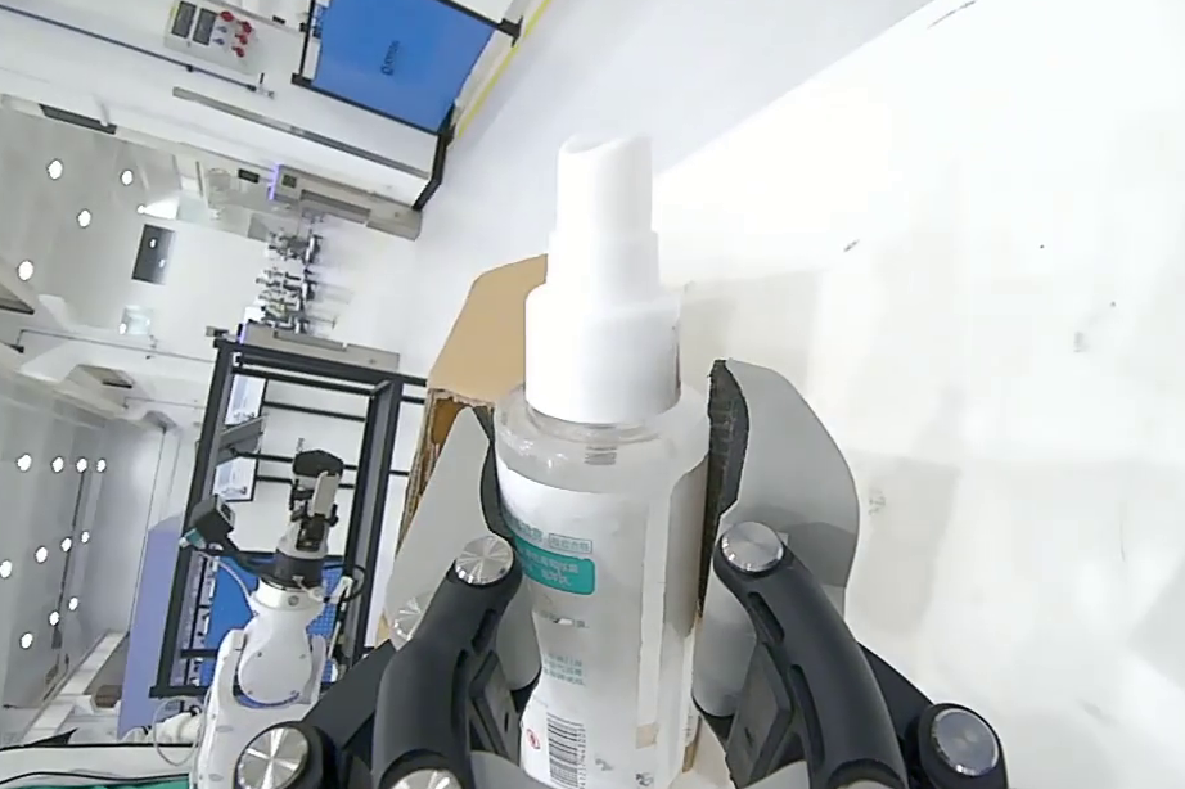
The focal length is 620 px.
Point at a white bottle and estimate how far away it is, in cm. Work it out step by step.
Location: (603, 438)
Edge pixels: (499, 471), (704, 471)
Size in pixels = 704 − 499 = 205 px
Actual size ≈ 3.3 cm
Distance = focal length × actual size / size in pixels = 620 × 3.3 / 205 = 10.0 cm
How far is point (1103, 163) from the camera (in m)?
0.281
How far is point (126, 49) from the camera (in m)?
3.650
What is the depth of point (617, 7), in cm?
258.6
